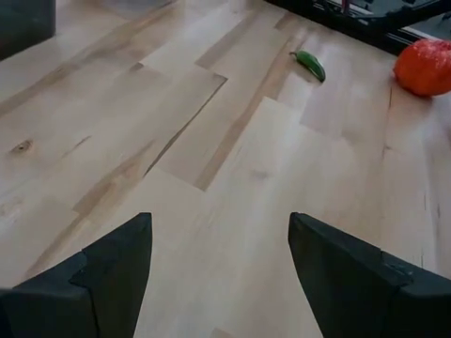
- lateral and vertical end effector move to the green fruit: Right by 5 inches and up by 2 inches.
- the green fruit forward distance from tips along the tool axis: 12 inches.
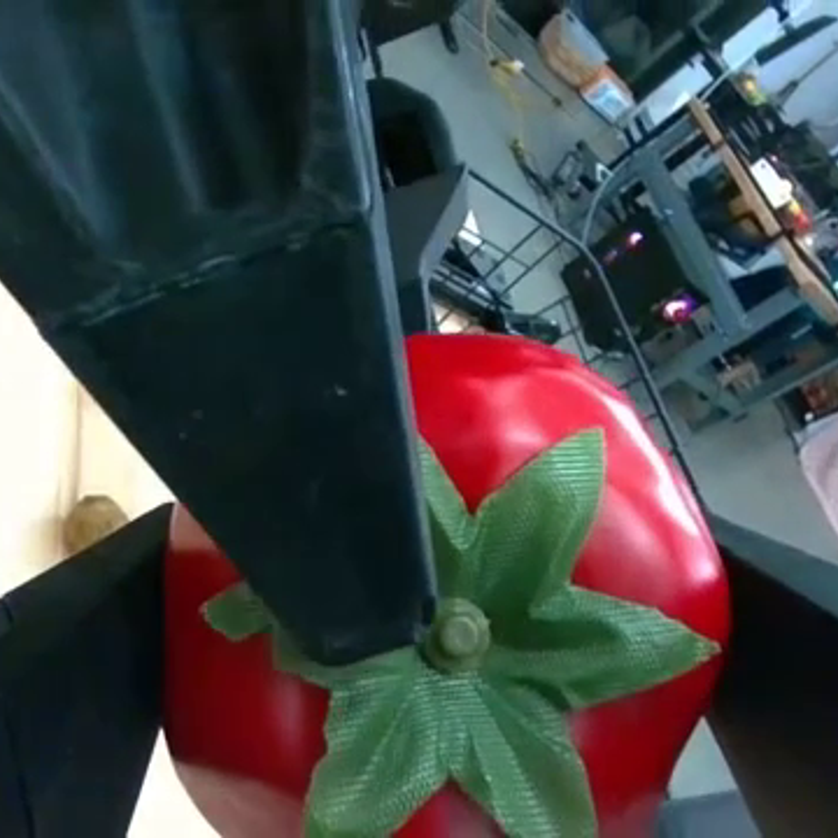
- lateral and vertical end effector move to the tomato: Right by 0 inches and up by 1 inch.
